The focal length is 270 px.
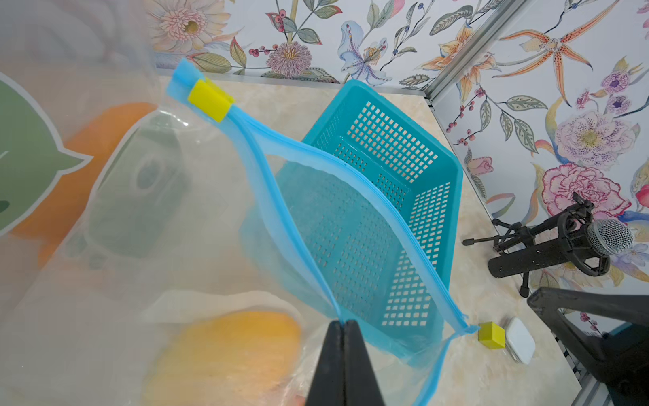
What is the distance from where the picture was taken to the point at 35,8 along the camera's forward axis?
6.15 inches

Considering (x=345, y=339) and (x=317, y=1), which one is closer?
(x=345, y=339)

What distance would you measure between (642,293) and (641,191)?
18.5 cm

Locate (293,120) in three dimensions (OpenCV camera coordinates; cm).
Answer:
(-5.7, -14.7, 51.4)

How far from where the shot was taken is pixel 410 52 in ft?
2.058

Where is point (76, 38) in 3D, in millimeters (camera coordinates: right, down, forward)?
(-158, -99, 180)

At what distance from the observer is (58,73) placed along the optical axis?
0.583 ft

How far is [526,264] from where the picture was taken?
0.493 metres

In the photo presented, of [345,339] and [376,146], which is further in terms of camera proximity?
[376,146]

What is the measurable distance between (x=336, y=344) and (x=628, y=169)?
698 mm

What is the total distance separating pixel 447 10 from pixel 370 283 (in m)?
0.557

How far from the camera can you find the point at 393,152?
1.707 ft

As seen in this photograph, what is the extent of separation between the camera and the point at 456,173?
18.72 inches

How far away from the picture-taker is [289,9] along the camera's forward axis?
17.43 inches

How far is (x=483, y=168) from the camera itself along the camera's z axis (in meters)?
0.710

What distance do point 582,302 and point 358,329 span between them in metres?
0.150

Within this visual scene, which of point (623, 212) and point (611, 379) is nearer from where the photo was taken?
point (611, 379)

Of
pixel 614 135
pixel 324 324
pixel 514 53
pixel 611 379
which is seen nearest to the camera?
pixel 611 379

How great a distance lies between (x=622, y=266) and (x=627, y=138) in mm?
236

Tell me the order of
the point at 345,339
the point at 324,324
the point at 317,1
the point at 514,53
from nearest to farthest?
1. the point at 345,339
2. the point at 324,324
3. the point at 317,1
4. the point at 514,53

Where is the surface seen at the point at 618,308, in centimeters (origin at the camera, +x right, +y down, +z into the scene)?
(16.3, 5.4, 14.2)

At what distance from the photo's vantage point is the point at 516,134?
626mm

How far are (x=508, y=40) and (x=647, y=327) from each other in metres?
0.694
